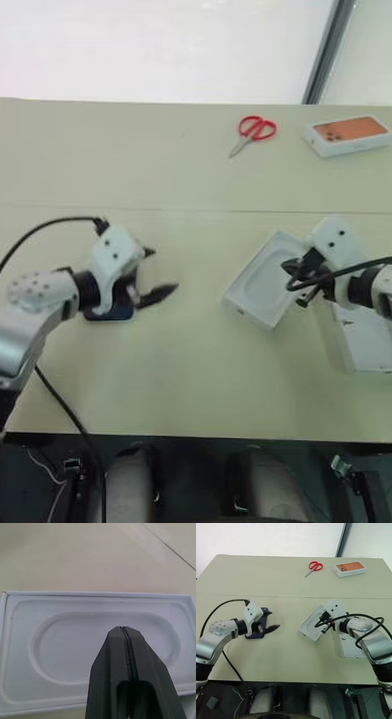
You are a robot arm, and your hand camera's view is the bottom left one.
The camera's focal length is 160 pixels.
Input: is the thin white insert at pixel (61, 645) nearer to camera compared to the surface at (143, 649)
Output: no
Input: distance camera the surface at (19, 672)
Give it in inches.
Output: 4.3 inches
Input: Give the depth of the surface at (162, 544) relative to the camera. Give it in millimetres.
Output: 227 millimetres
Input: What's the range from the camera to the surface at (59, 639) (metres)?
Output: 0.126 metres
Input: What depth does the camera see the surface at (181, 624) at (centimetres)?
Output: 14.7 centimetres
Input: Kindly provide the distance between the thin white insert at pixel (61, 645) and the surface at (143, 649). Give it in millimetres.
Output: 74 millimetres
